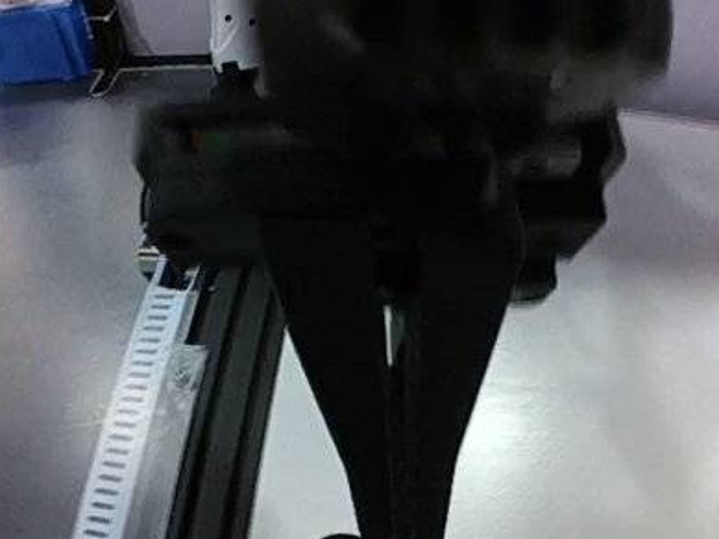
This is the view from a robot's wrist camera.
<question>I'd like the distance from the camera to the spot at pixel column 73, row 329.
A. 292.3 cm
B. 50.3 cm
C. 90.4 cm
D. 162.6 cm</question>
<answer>B.</answer>
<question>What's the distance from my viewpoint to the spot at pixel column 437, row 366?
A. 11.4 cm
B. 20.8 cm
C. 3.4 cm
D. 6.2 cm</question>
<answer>A.</answer>
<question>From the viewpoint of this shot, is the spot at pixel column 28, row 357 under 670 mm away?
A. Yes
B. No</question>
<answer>A.</answer>
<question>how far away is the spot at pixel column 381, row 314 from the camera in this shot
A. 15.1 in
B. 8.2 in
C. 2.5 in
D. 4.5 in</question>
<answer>D.</answer>
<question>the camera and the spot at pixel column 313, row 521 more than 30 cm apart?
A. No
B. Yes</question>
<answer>B.</answer>
